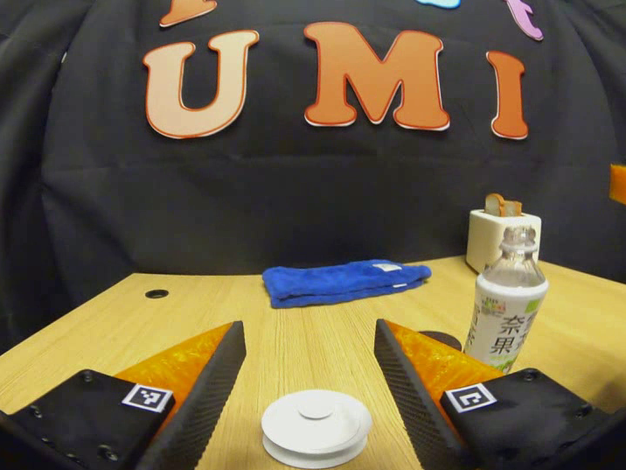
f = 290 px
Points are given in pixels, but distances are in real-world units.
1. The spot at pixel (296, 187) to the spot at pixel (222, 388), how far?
Approximately 21.8in.
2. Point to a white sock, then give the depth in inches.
Can't see any white sock.
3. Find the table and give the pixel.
(167, 325)
